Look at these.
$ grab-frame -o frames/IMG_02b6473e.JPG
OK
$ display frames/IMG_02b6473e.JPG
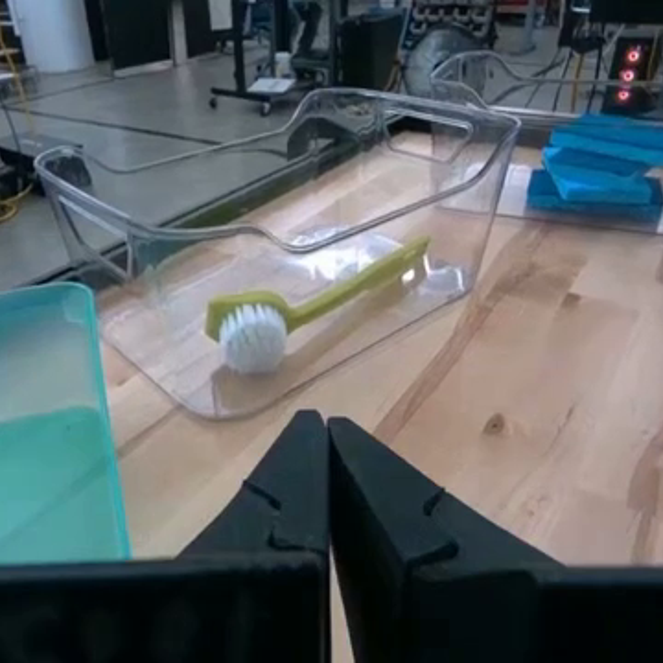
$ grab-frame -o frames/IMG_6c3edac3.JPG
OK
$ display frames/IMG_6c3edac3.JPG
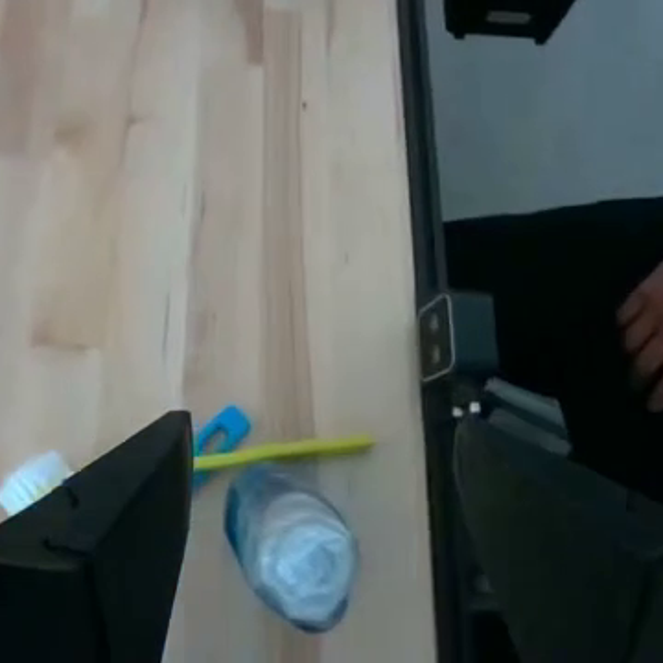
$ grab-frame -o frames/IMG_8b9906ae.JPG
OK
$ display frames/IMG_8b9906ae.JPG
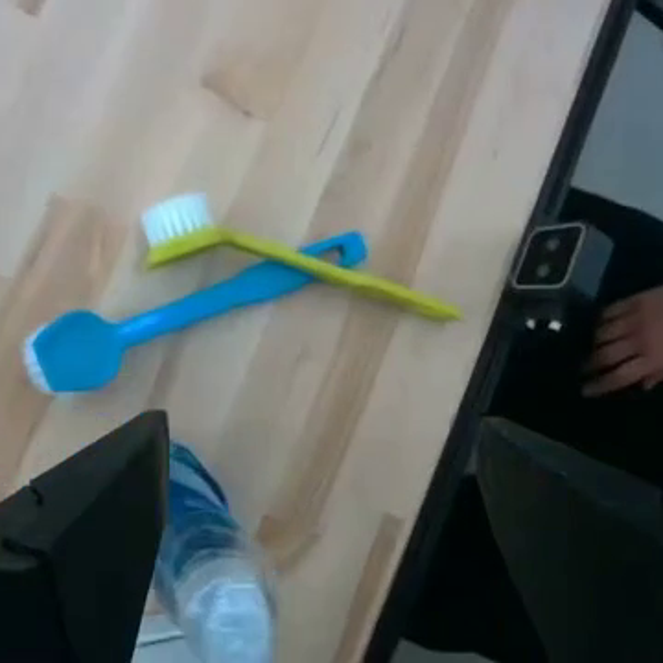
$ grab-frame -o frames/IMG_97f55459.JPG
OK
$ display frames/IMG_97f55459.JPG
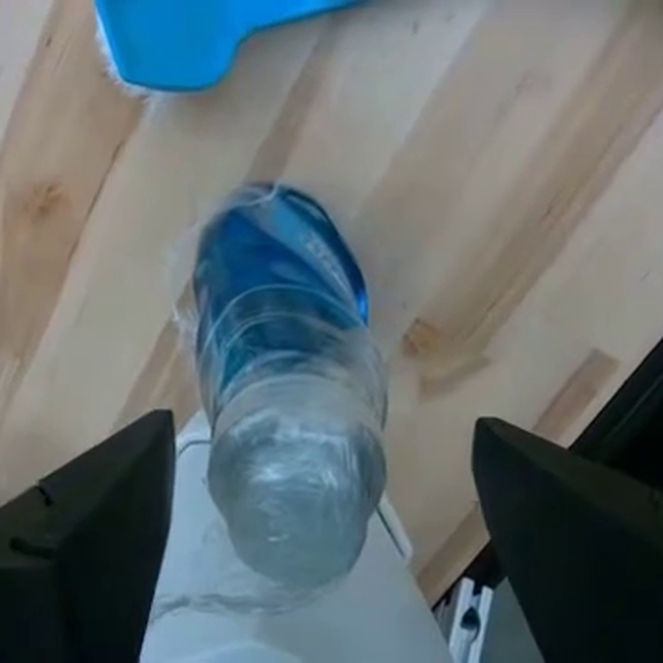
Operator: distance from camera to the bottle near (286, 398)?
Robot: 0.100 metres
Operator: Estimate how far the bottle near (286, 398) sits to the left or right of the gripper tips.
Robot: 0.009 metres to the left
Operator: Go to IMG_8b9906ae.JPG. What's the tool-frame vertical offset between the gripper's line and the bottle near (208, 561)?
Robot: 0.084 metres down
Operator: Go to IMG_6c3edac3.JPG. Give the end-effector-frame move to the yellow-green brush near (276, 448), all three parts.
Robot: 0.011 metres to the left, 0.136 metres down, 0.225 metres forward
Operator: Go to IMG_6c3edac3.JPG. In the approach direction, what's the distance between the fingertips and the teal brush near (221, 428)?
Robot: 0.239 metres
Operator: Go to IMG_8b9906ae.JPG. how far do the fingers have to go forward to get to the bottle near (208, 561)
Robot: 0.065 metres
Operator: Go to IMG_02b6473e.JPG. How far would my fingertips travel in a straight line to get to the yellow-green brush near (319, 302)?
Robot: 0.241 metres
